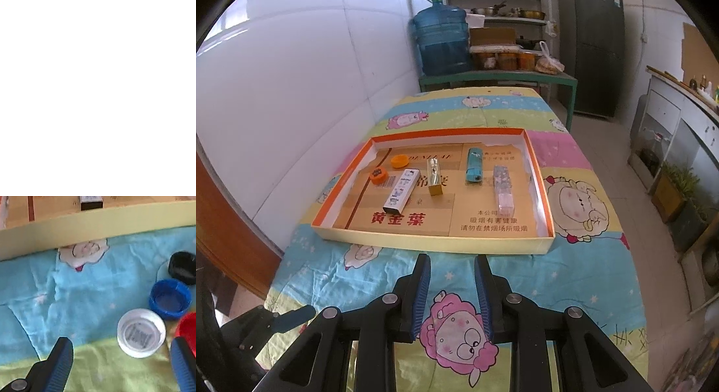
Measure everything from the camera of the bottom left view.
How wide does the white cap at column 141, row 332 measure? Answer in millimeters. 31 mm
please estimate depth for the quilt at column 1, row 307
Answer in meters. 0.148 m
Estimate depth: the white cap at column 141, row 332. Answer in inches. 5.4 in
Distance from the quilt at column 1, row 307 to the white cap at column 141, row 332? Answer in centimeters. 10.6 cm
